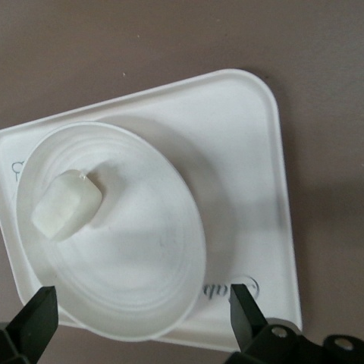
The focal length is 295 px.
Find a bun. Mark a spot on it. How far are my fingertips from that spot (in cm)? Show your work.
Where the fingertips would meet: at (143, 290), depth ≈ 16.4 cm
Bun: at (67, 205), depth ≈ 24.5 cm
Forward = object depth - fingertip depth = 24.5 - 16.4 = 8.1 cm
Right of the fingertips ≈ -7.0 cm
Down from the fingertips ≈ -4.1 cm
Straight-line distance = √(forward² + right² + down²) = √(8.1² + (-7.0)² + (-4.1)²) = 11.5 cm
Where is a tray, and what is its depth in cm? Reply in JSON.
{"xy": [246, 166], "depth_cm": 21.5}
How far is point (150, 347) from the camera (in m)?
0.293
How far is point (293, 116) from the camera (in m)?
0.198
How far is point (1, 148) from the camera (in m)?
0.323
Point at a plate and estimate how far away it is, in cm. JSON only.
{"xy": [146, 257], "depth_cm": 26.8}
